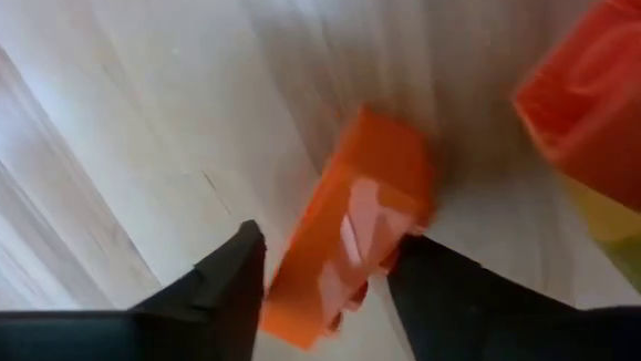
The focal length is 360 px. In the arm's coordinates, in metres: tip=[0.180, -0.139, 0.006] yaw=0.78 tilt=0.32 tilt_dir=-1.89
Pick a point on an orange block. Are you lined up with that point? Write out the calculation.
Orange block: at (354, 225)
Going straight down, the gripper lands at: (323, 240)
Gap right in the picture ≈ 0.010 m
Gap up in the picture ≈ 0.023 m
Picture right, in the arm's axes = (cos(yaw), sin(yaw)) = (cos(0.78), sin(0.78)) = (0.711, 0.703)
Picture up, in the arm's axes = (-sin(yaw), cos(yaw)) = (-0.703, 0.711)
Move = gap right * picture right + gap up * picture up = 0.010 * (0.711, 0.703) + 0.023 * (-0.703, 0.711) = (-0.009, 0.023) m
New position = tip + move = (0.180, -0.139) + (-0.009, 0.023) = (0.171, -0.116) m
Distance to move = sqrt((-0.009)^2 + 0.023^2) = 0.025 m
Lined up (within 0.02 m)? 0.025 >= 0.02, so no
